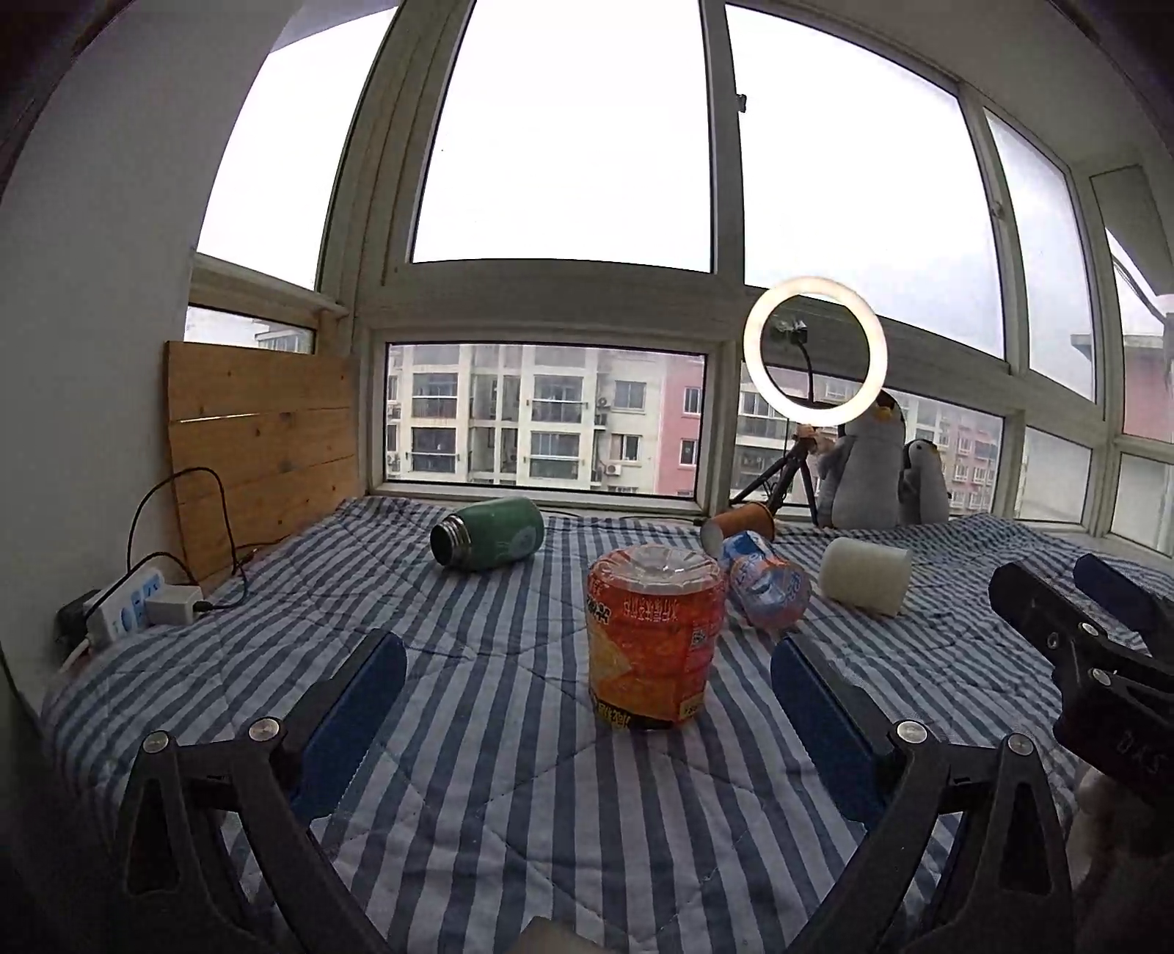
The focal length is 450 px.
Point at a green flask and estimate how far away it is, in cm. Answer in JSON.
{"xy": [486, 534], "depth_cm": 48.3}
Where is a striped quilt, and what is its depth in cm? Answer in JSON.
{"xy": [491, 806], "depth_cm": 18.3}
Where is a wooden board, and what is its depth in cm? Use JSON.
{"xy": [279, 442], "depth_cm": 54.9}
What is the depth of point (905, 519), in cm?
78.9
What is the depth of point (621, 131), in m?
0.704
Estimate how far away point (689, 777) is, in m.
0.210
